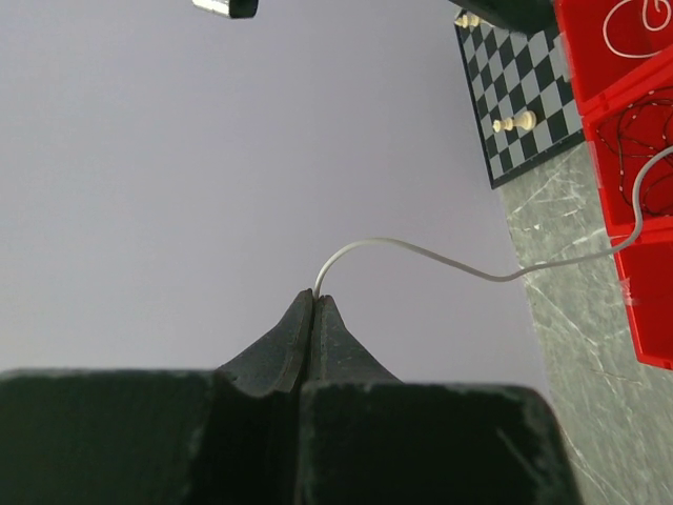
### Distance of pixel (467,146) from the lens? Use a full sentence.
Pixel (467,146) lies at roughly 75.9 cm from the camera.

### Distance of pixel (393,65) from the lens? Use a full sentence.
Pixel (393,65) lies at roughly 77.5 cm from the camera.

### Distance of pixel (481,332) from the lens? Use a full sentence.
Pixel (481,332) lies at roughly 72.3 cm from the camera.

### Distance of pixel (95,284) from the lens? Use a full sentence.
Pixel (95,284) lies at roughly 70.6 cm from the camera.

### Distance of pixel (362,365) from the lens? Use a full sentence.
Pixel (362,365) lies at roughly 8.4 cm from the camera.

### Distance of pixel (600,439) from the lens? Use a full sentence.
Pixel (600,439) lies at roughly 59.0 cm from the camera.

